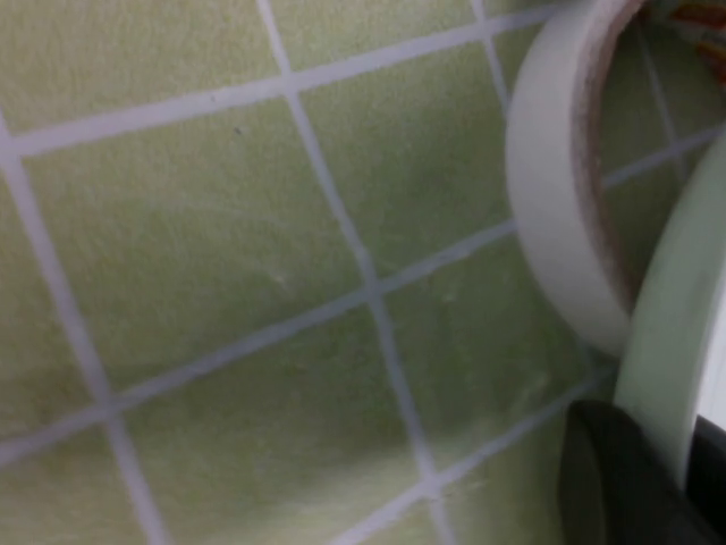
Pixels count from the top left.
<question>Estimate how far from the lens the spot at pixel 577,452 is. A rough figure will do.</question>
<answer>10 cm</answer>
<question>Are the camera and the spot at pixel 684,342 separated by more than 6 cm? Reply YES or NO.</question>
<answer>YES</answer>
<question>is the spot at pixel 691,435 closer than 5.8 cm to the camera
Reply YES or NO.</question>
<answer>NO</answer>
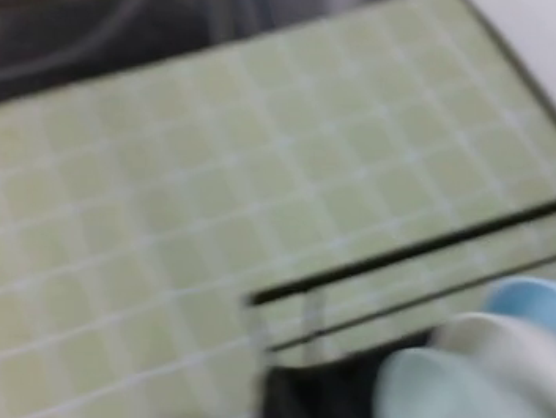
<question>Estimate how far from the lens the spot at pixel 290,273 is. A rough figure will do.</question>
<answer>62 cm</answer>
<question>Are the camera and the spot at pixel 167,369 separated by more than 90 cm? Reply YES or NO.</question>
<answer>NO</answer>
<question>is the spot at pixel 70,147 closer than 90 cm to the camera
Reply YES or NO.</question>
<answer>YES</answer>
